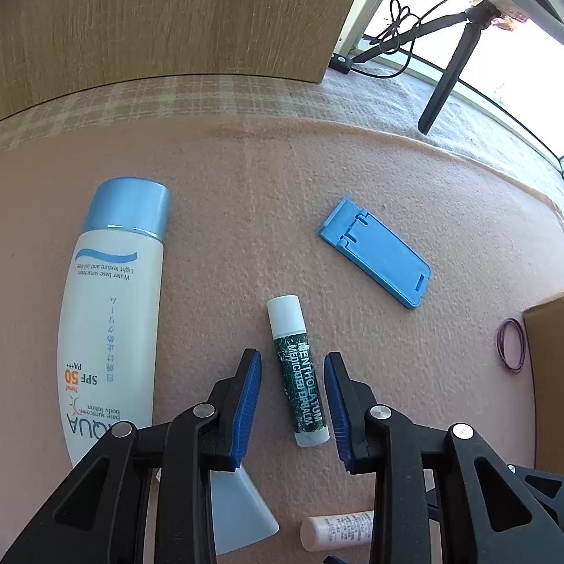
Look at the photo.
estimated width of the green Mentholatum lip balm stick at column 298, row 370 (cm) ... 1.4
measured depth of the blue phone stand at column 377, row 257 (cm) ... 15.8
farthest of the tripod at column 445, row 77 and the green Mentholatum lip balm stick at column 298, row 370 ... tripod
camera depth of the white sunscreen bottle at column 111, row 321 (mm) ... 89
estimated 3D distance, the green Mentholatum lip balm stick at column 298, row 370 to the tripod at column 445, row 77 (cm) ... 30.9
